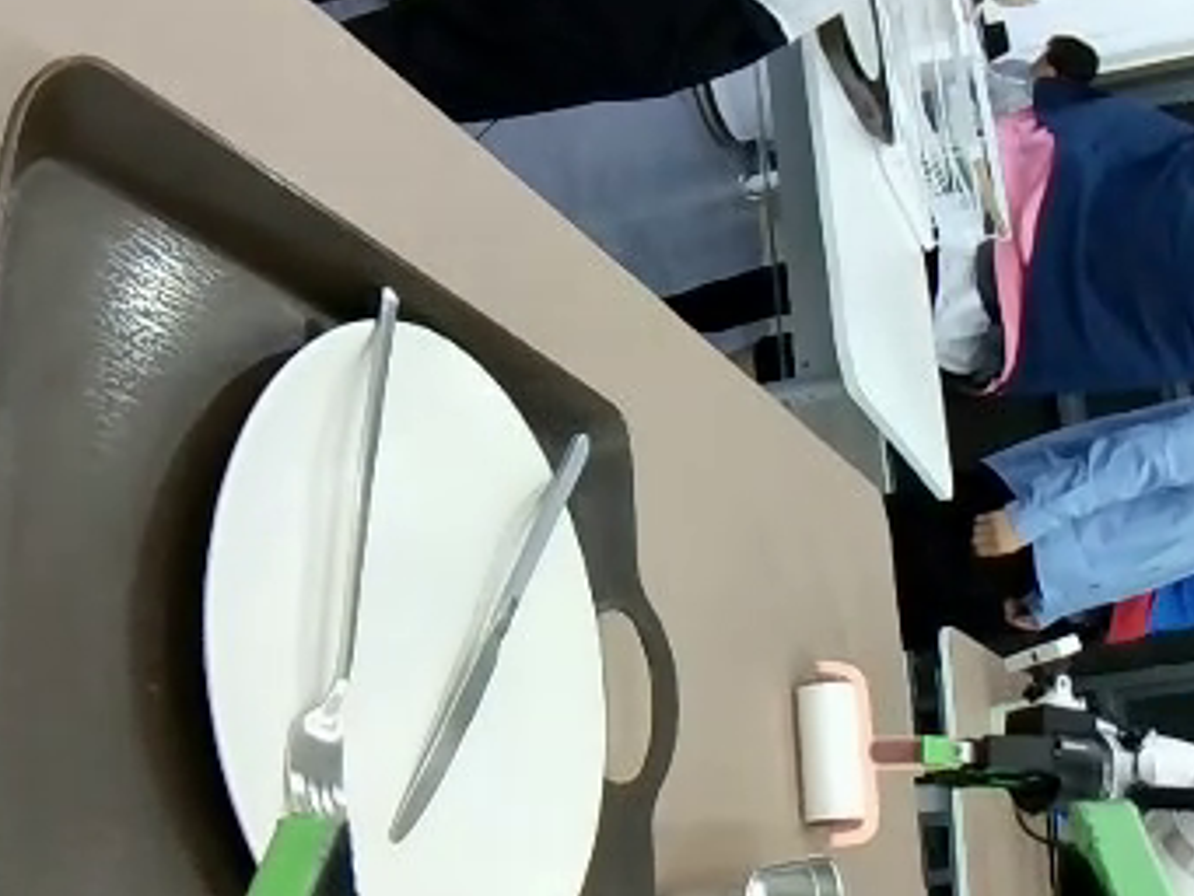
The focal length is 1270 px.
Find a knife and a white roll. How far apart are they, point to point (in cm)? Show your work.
Knife: pixel (474, 677), depth: about 48.5 cm
White roll: pixel (831, 757), depth: about 90.6 cm
Gap across the image: about 22.2 cm
Depth gap = 90.6 - 48.5 = 42.1 cm
Total distance = sqrt(gap across the image^2 + depth gap^2) = sqrt(22.2^2 + 42.1^2) = 47.6 cm
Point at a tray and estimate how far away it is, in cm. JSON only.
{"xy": [155, 274], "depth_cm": 37.2}
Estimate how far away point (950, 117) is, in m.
1.865
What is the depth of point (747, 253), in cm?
370.4
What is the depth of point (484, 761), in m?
0.489
